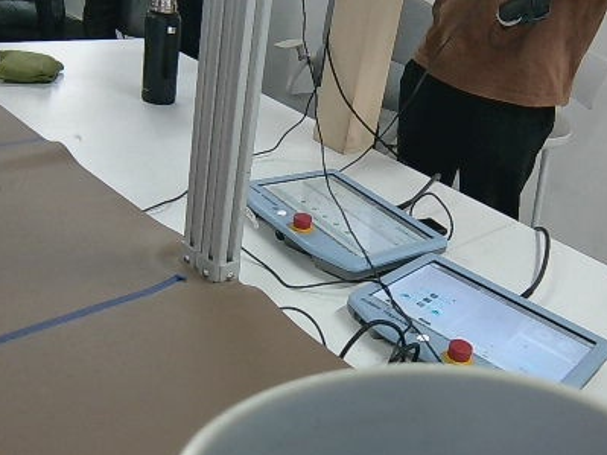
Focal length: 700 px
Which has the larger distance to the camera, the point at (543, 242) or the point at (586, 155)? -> point at (586, 155)
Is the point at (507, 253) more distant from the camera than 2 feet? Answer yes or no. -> Yes
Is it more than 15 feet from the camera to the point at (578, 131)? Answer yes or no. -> No
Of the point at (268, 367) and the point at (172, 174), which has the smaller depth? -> point at (268, 367)
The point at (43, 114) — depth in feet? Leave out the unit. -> 4.5
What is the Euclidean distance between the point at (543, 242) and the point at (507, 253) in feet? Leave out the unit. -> 0.4
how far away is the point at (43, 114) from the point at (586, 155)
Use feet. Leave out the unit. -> 5.9
